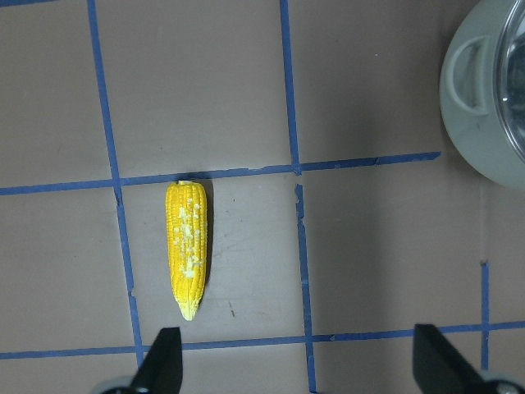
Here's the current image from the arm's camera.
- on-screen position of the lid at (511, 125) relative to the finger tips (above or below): above
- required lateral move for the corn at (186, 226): left
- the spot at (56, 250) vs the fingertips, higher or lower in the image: higher
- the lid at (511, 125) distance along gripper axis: 20.1 centimeters
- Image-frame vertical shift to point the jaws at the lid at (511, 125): up
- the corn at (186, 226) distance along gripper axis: 29.9 centimeters
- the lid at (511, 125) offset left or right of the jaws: right 21.2 centimeters
